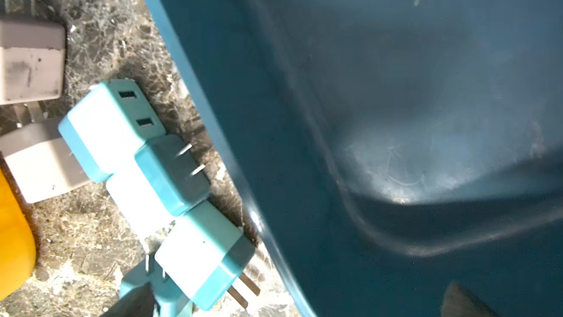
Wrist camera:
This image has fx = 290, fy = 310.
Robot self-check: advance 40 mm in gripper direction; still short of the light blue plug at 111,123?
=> Yes
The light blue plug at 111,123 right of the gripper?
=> No
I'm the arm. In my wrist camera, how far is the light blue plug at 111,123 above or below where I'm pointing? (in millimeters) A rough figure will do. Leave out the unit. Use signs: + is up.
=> +21
